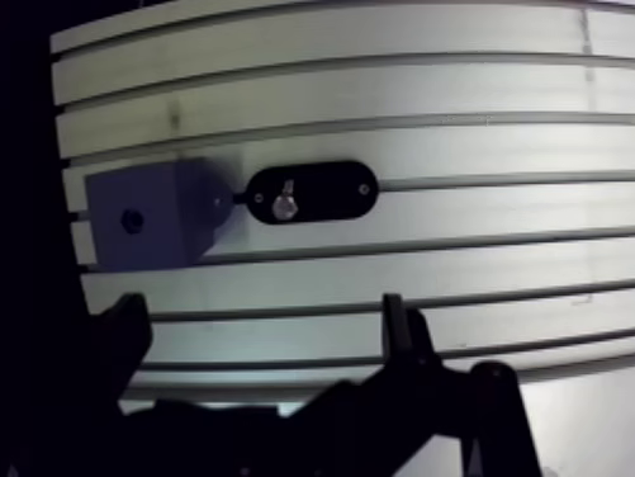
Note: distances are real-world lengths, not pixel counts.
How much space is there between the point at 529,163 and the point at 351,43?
171mm

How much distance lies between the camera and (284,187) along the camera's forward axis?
370 mm

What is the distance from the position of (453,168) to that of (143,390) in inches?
14.00

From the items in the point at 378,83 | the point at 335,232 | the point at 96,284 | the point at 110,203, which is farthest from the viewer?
the point at 96,284

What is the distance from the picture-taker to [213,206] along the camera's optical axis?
38.5 centimetres

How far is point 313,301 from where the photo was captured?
406 mm

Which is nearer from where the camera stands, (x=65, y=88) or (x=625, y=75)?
(x=625, y=75)

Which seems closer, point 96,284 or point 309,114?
point 309,114

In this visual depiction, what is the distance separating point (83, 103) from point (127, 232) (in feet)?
0.506

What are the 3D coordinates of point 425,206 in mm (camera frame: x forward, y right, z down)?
(381, 85, -26)

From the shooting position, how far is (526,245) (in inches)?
14.92

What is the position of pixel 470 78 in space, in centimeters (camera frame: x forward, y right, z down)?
(35.4, 11.9, -12.7)

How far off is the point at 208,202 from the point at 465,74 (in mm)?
228

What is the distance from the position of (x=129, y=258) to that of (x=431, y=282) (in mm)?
240

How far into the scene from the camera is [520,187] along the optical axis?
369 mm

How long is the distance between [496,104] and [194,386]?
0.367 meters

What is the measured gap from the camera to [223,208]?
387 millimetres

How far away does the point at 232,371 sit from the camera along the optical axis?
0.430 metres

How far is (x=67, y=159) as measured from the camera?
1.330ft

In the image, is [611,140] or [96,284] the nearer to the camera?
[611,140]

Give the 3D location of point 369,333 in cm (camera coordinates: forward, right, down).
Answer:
(40.8, 4.4, 8.0)

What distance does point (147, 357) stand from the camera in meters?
0.434

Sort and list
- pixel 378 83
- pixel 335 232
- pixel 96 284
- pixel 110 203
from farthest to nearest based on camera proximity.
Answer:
pixel 96 284, pixel 335 232, pixel 378 83, pixel 110 203
